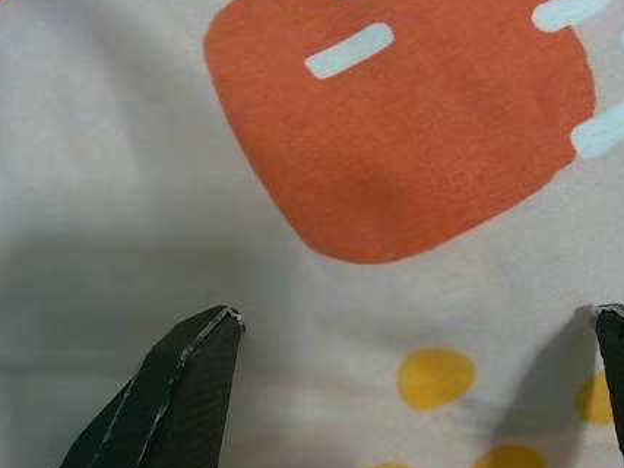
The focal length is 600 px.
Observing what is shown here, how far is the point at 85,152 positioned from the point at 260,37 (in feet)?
0.124

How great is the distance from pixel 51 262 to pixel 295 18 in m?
0.063

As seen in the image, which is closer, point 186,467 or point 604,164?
point 186,467

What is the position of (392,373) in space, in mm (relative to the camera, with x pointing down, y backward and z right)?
(27, -115, 16)

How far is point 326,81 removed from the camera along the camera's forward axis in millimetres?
111

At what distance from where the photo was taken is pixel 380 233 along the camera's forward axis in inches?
4.32

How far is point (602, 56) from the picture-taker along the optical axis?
10.7cm

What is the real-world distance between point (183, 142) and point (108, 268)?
0.088 feet

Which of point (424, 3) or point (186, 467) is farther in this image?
point (424, 3)

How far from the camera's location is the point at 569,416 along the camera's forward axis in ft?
0.381

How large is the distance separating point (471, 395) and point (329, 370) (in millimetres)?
29

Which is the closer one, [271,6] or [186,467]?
[186,467]

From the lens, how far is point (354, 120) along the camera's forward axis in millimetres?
109

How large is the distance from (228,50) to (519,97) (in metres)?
0.053

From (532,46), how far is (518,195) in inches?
1.07

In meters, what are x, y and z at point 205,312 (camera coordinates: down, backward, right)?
(0.014, -0.110, -0.019)

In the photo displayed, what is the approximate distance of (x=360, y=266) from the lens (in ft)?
0.367

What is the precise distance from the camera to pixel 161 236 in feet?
0.371

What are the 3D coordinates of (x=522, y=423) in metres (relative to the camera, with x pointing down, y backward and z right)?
(0.039, -0.117, 0.043)

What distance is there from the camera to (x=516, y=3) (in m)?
0.108

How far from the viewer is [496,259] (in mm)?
109
